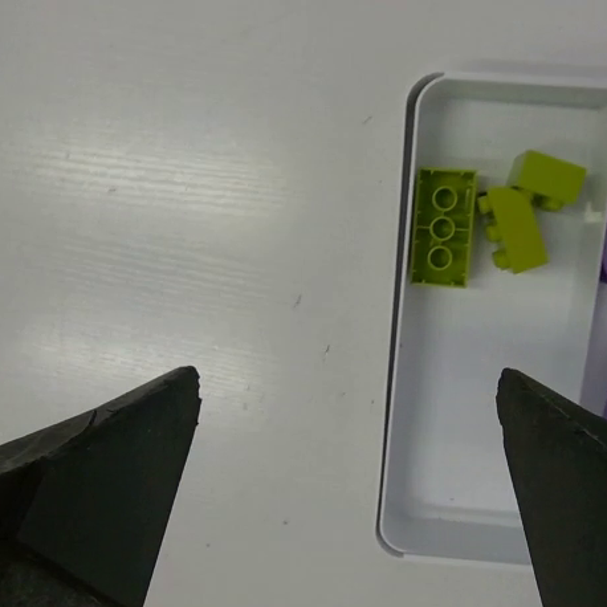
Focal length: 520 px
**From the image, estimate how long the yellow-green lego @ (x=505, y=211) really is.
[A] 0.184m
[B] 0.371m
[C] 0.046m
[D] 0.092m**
[C] 0.046m

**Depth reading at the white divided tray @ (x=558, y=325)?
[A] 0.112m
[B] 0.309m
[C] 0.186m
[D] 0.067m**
[B] 0.309m

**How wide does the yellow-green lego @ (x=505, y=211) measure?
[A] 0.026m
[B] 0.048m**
[A] 0.026m

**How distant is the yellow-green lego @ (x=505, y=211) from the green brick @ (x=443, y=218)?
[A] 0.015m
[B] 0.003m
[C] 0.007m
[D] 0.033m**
[D] 0.033m

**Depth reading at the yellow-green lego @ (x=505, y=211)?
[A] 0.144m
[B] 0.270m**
[B] 0.270m

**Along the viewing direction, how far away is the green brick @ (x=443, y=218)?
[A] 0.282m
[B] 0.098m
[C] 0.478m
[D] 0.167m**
[A] 0.282m

